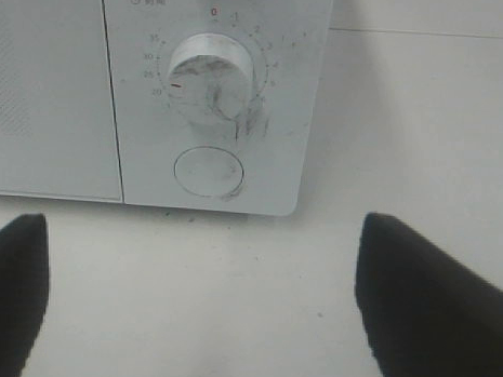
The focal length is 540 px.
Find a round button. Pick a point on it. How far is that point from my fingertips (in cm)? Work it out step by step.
Where the fingertips would meet: at (204, 252), depth ≈ 12.0 cm
Round button: at (208, 171), depth ≈ 27.6 cm
Ahead = object depth − fingertip depth = 27.6 − 12.0 = 15.6 cm
Right of the fingertips ≈ 0.2 cm
Down from the fingertips ≈ -0.1 cm
Straight-line distance = √(ahead² + right² + down²) = √(15.6² + 0.2² + (-0.1)²) = 15.6 cm
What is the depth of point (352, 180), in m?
0.341
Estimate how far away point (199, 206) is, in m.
0.293
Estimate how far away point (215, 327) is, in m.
0.258
